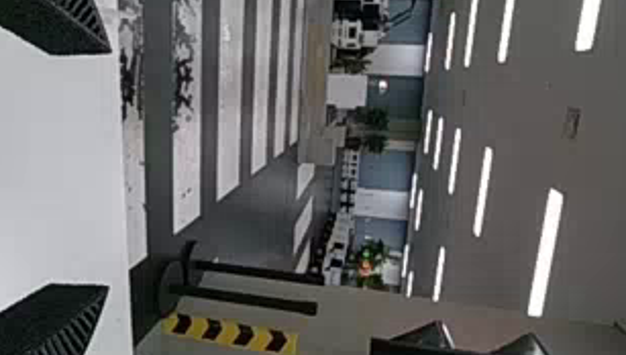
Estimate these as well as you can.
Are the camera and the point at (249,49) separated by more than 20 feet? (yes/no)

no

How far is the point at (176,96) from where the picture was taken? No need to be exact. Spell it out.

eight feet

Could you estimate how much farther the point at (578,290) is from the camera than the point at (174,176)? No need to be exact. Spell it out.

three feet

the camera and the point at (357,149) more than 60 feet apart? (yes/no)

no

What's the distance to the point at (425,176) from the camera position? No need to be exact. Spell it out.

thirty-five feet

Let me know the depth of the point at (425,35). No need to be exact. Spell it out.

thirty-six feet

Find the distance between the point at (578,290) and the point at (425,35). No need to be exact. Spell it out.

twenty-nine feet

